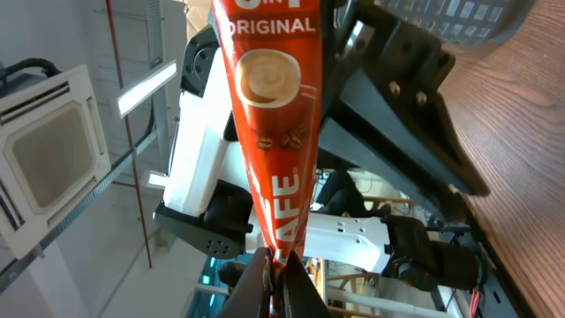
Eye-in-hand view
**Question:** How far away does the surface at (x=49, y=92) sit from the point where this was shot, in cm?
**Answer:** 243

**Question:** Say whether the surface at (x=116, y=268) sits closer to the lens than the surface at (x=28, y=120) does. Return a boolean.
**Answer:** False

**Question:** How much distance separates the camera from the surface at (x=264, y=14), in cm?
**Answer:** 7

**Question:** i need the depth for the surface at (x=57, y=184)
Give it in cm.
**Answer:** 260

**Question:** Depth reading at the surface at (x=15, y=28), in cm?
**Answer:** 245

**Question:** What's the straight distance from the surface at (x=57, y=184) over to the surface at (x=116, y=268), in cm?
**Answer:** 292

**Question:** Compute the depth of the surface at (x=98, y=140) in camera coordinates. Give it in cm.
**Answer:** 320

